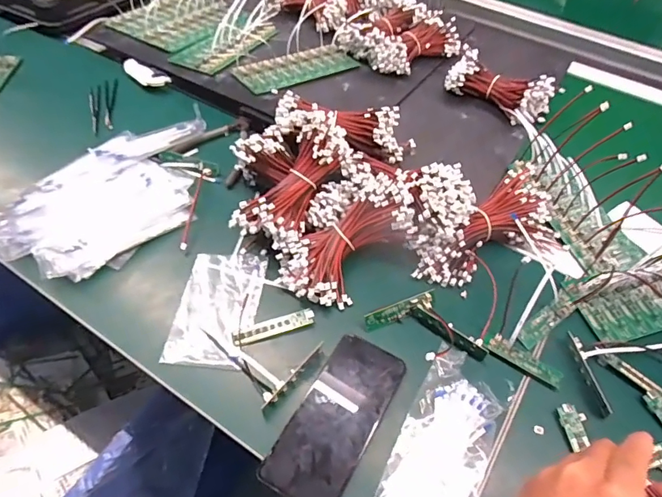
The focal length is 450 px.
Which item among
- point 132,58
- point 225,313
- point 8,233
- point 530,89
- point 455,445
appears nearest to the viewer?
point 455,445

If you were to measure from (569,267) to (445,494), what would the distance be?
11.69 inches

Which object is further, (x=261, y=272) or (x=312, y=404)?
(x=261, y=272)

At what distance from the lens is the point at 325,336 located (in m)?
0.474

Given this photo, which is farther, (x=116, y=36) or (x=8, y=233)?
(x=116, y=36)

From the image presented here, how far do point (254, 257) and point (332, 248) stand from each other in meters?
0.096

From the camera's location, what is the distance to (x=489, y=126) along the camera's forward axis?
64.7cm

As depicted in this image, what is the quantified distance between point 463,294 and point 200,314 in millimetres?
286

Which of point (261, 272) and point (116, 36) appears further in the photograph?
point (116, 36)

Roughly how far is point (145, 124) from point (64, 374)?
0.434m

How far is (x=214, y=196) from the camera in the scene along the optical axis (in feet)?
1.943

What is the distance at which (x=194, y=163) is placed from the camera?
0.603m

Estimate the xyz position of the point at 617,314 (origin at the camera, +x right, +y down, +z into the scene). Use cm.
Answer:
(31.2, 7.1, 46.9)

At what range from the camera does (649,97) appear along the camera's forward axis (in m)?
0.845

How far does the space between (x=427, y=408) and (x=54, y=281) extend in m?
0.405

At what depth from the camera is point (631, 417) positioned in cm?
40.8

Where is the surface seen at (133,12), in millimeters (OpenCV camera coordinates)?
(-337, -405, 793)

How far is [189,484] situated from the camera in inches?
24.58

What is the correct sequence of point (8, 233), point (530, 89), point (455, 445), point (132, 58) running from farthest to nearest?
point (132, 58) → point (530, 89) → point (8, 233) → point (455, 445)

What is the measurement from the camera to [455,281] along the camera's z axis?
494mm

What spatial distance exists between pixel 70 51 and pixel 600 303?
33.74 inches

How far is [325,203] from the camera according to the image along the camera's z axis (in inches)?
20.34

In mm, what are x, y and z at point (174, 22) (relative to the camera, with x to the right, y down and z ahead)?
(-266, -386, 788)
